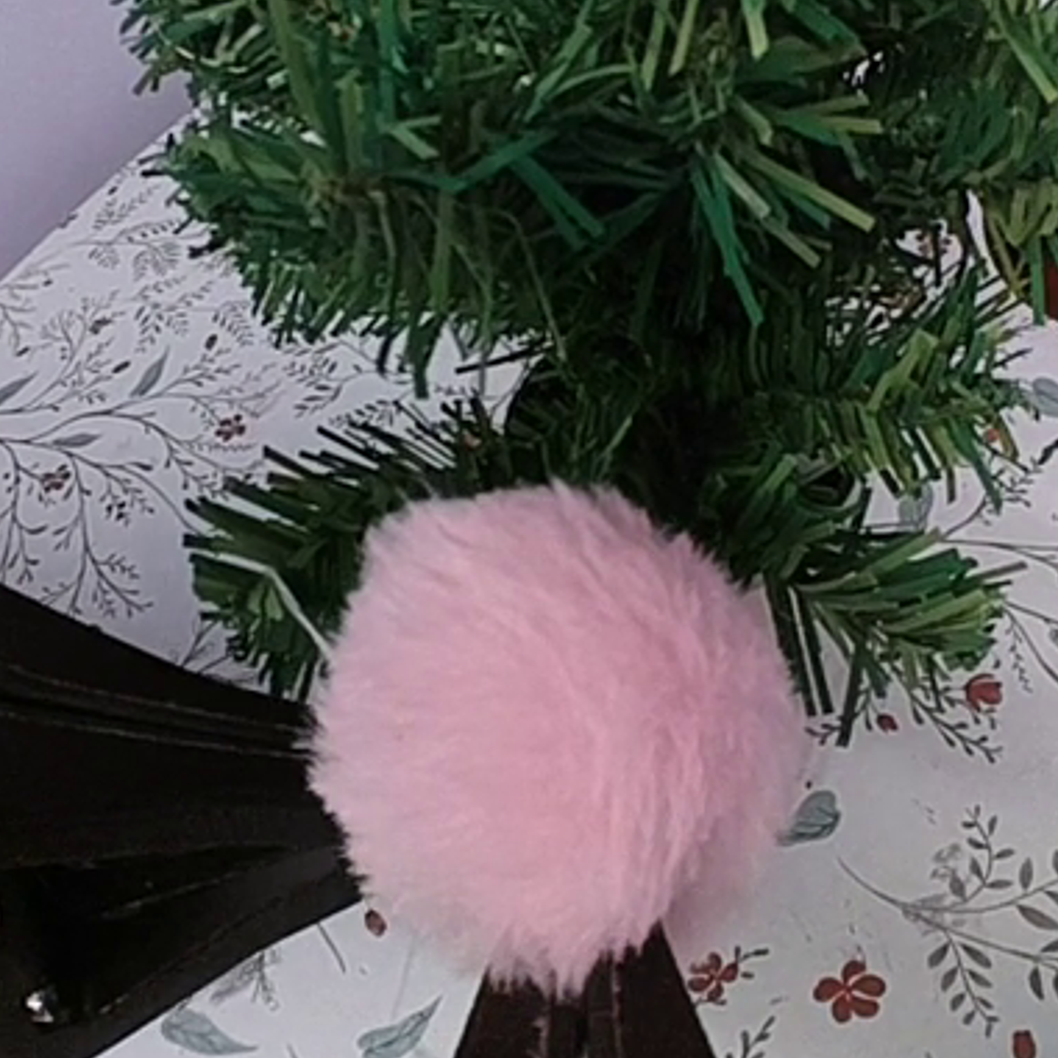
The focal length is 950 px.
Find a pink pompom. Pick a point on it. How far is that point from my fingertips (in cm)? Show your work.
Where the fingertips would meet: at (582, 926), depth ≈ 9.3 cm
Pink pompom: at (561, 750), depth ≈ 7.4 cm
Forward = object depth - fingertip depth = 7.4 - 9.3 = -1.9 cm
Right of the fingertips ≈ -0.2 cm
Down from the fingertips ≈ -2.7 cm
Distance = √(forward² + right² + down²) = √((-1.9)² + (-0.2)² + (-2.7)²) = 3.3 cm
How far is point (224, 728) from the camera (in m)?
0.107
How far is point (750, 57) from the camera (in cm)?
9.4
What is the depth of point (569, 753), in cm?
7.4
